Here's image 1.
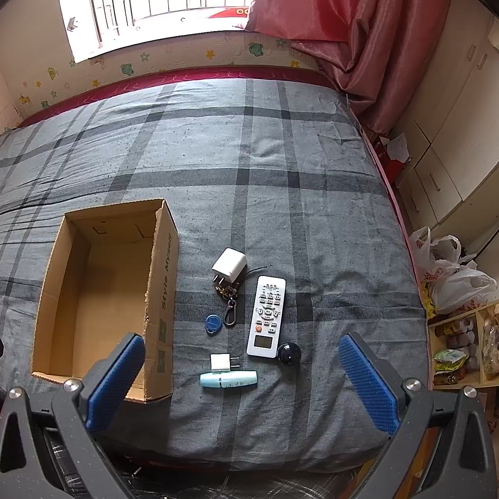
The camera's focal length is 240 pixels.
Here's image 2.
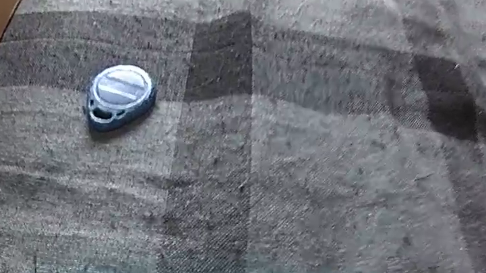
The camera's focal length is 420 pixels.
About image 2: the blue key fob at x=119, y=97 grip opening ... 0.029 metres
